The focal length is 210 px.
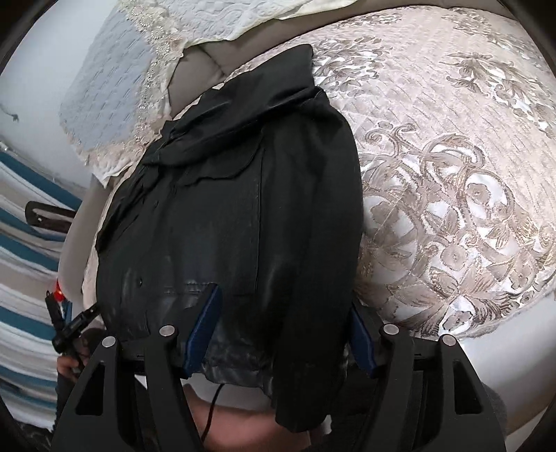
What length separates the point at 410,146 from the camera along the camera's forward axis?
0.105 meters

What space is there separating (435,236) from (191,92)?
67.0 cm

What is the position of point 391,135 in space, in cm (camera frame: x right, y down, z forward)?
(7.6, -6.4, 11.7)

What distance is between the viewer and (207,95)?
1.245 feet

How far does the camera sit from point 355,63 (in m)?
0.174

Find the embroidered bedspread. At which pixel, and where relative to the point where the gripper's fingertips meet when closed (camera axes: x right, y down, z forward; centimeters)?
(451,173), offset (9.6, -6.9, -4.3)

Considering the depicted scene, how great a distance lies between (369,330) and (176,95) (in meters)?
0.688

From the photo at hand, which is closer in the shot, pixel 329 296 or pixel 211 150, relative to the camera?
pixel 329 296

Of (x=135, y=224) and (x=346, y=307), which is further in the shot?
(x=135, y=224)

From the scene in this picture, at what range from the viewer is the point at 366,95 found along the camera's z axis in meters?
0.142

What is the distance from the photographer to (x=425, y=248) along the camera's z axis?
9.0 centimetres

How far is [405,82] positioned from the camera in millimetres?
123

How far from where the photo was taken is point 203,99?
377 millimetres

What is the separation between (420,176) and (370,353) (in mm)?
96

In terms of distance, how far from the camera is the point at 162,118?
53.0cm

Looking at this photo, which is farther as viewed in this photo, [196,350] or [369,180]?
[369,180]

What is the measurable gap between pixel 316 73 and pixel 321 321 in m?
0.260

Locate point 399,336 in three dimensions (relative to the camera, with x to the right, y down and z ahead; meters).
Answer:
(0.045, 0.038, 0.063)
